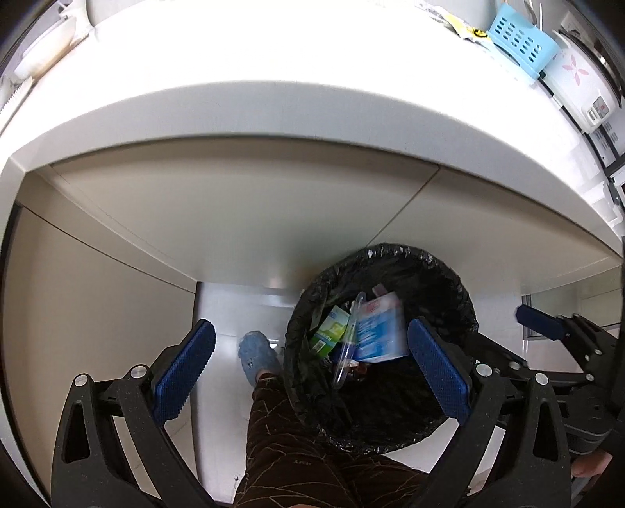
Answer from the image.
Query: The spot at x=309, y=220 from the green carton near x=330, y=332, distance, in centimetres? Write "unknown" for anything that's not in the picture.
Result: 27.4 cm.
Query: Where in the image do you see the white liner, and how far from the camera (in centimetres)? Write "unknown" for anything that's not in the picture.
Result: unknown
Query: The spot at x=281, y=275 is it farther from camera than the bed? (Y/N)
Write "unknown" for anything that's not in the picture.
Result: unknown
Query: I need the actual distance from the spot at x=229, y=171 to the white counter near x=273, y=117, not the on-screen one. Report lengths in centimetres. Write "unknown" for anything that's not in the picture.
Result: 9.0 cm.
Query: distance camera the black liner
Report lengths in centimetres. Write "unknown" for anything that's not in the picture.
Result: 29.6 cm.
